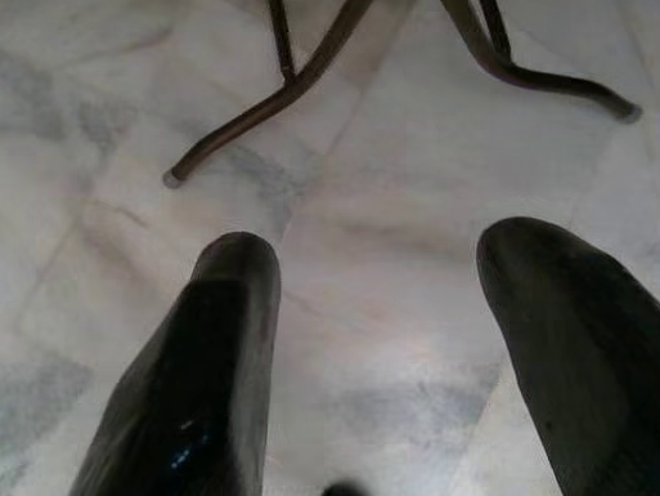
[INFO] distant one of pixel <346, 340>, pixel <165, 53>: pixel <165, 53>
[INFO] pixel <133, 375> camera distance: 7 cm
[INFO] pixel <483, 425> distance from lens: 61 cm
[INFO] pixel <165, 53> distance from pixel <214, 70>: 9 cm
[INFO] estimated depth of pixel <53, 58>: 83 cm
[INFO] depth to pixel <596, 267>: 7 cm
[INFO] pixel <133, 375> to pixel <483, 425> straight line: 61 cm
